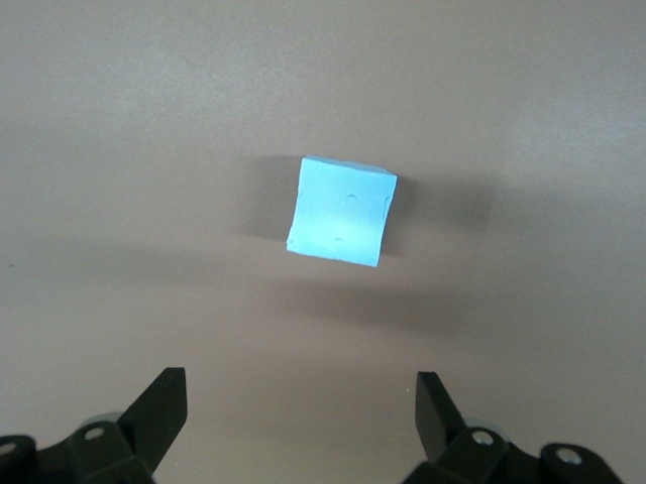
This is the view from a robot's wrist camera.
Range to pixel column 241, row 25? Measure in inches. About 10.7 in
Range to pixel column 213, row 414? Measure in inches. About 14.1 in
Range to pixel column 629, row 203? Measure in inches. About 11.7 in
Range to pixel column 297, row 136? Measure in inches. About 11.4 in
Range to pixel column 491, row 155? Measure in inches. About 11.5 in
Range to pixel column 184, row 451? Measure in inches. About 14.5 in
